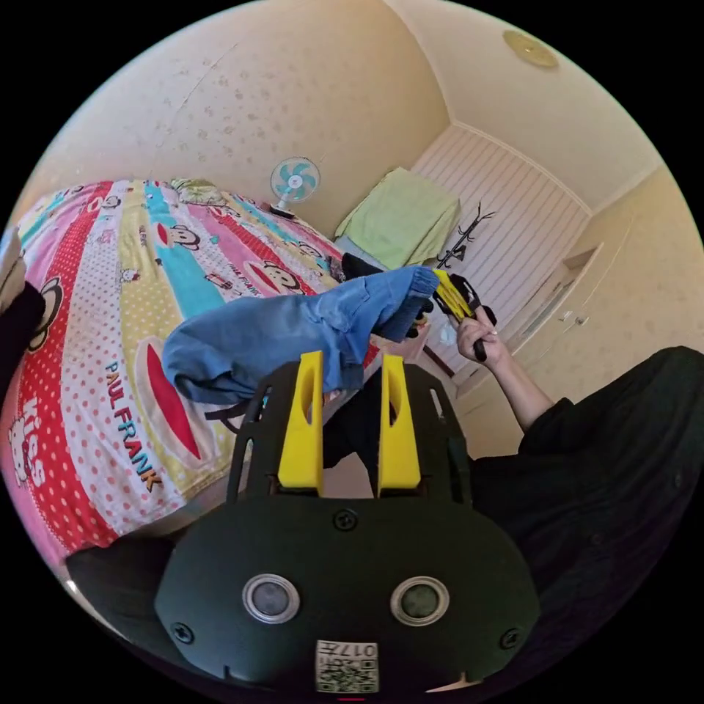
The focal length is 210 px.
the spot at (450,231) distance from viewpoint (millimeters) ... 1766
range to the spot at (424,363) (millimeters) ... 2269
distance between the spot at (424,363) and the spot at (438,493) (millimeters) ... 2348
